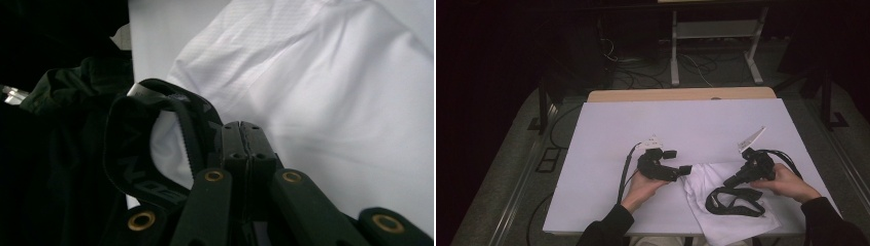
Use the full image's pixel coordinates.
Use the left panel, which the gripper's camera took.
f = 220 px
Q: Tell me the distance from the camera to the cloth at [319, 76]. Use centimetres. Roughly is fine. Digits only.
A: 14
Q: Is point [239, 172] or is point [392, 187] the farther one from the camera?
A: point [392, 187]
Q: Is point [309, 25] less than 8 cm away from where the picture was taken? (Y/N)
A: N
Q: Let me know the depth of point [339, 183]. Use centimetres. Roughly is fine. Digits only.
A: 11
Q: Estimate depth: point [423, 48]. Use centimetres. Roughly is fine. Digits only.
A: 11
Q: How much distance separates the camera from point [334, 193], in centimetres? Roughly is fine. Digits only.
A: 11
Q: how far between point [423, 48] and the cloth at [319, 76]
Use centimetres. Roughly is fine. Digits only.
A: 5
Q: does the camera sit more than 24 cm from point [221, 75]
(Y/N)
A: N
